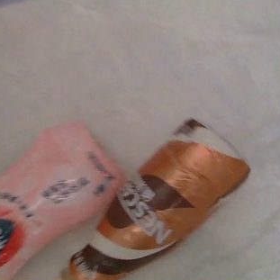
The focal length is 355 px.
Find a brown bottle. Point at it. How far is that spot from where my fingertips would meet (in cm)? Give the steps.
Where the fingertips would meet: at (112, 249), depth ~ 9.3 cm
Brown bottle: at (178, 190), depth ~ 21.7 cm
Forward = object depth - fingertip depth = 21.7 - 9.3 = 12.4 cm
Right of the fingertips ~ 4.3 cm
Down from the fingertips ~ 1.1 cm
Straight-line distance = sqrt(forward**2 + right**2 + down**2) = sqrt(12.4**2 + 4.3**2 + 1.1**2) = 13.2 cm
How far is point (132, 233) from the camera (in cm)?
22.3
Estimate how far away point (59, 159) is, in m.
0.242
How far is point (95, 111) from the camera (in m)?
0.317
